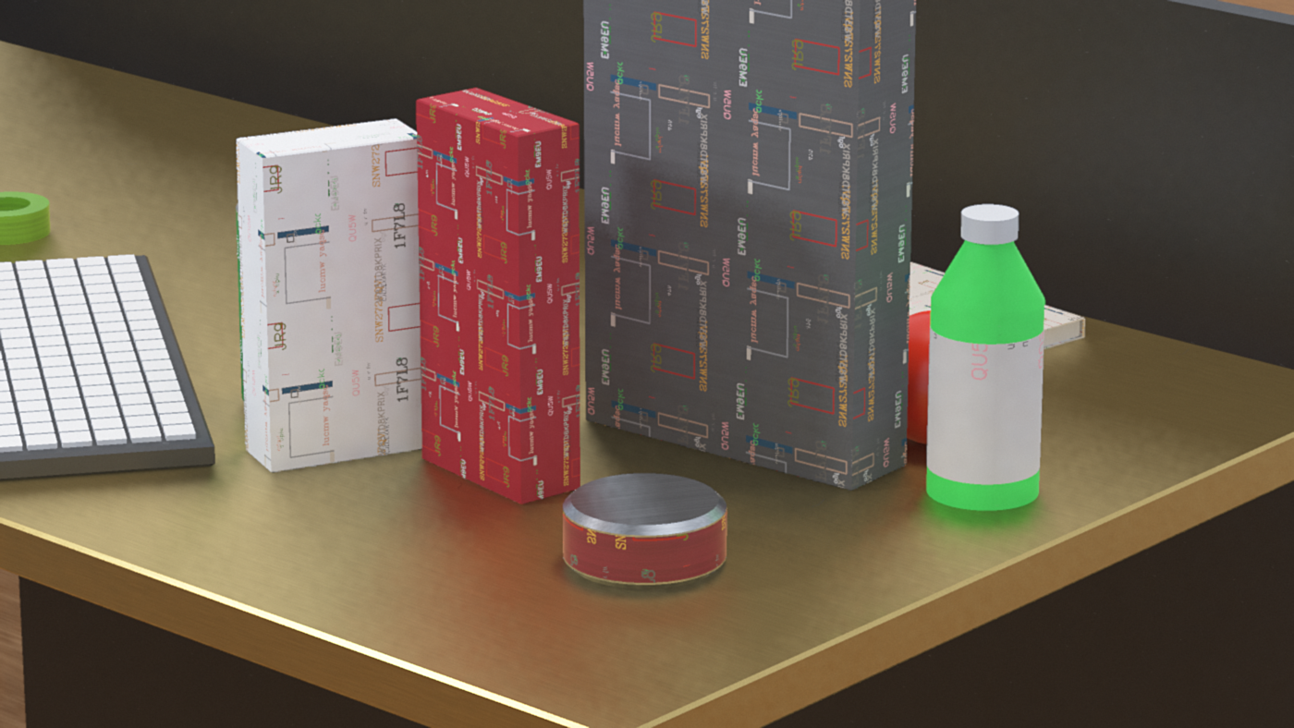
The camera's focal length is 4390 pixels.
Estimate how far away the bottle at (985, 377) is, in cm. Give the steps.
Physical size ≈ 16.4 cm
Opposite edges: (982, 510), (990, 205)
Size in pixels = √((990 - 982)² + (510 - 205)²) = 305 px
Distance from the camera = focal length × physical size / size in pixels = 4390 × 16.4 / 305 = 236.1 cm
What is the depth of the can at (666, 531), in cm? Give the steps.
Physical size ≈ 8.4 cm
Opposite edges: (563, 531), (726, 531)
Size in pixels = 726 - 563 = 163 px
Distance from the camera = focal length × physical size / size in pixels = 4390 × 8.4 / 163 = 226.2 cm
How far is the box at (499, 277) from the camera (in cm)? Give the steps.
Physical size ≈ 21.6 cm
Opposite edges: (496, 95), (503, 495)
Size in pixels = √((503 - 496)² + (495 - 95)²) = 400 px
Distance from the camera = focal length × physical size / size in pixels = 4390 × 21.6 / 400 = 237.1 cm
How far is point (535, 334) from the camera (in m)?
2.341
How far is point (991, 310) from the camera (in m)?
2.324
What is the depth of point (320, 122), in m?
3.218
